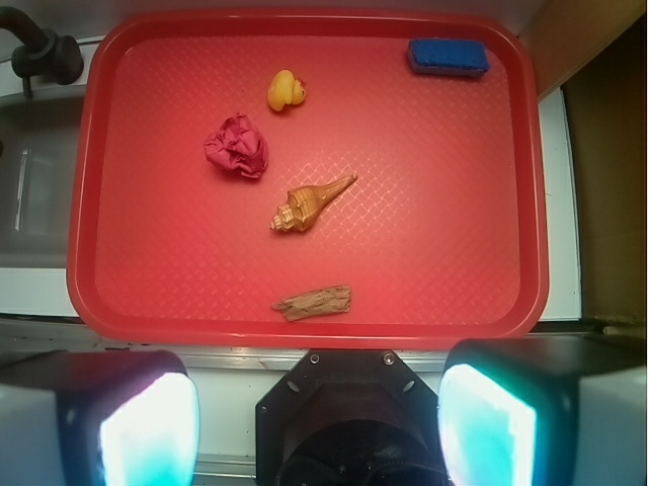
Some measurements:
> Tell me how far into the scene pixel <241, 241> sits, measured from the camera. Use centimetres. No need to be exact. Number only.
30
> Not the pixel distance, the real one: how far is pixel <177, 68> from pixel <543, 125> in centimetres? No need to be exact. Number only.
35
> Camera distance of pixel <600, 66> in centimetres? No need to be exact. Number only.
26
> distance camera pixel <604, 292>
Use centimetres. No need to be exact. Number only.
27
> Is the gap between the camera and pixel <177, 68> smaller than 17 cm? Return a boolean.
False
